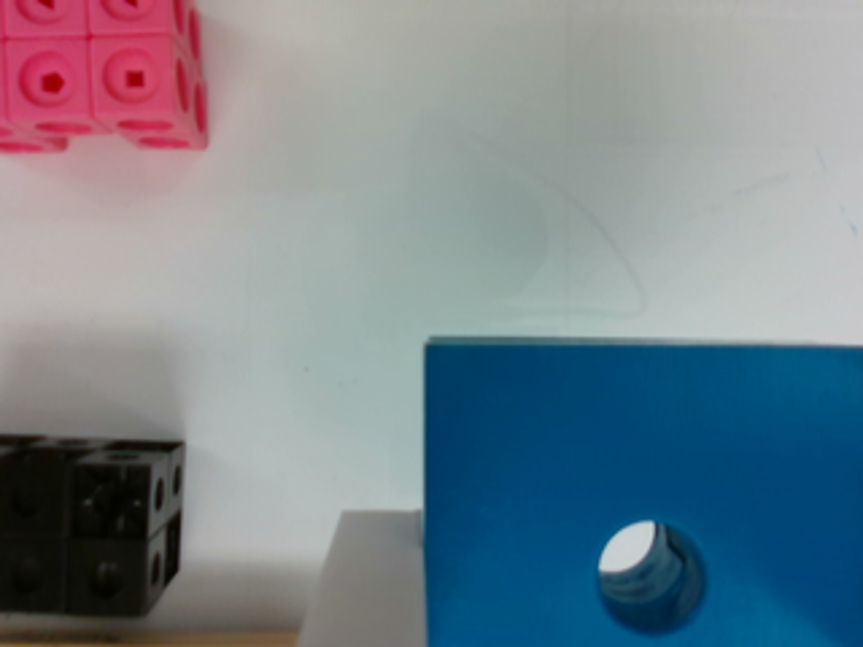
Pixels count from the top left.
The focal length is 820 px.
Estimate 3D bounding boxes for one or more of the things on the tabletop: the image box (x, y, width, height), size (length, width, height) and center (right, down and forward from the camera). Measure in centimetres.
1. pink cube block: [92, 35, 116, 113]; [2.2, 2.1, 3.9]; [-7.2, -5.9, 22.0] cm

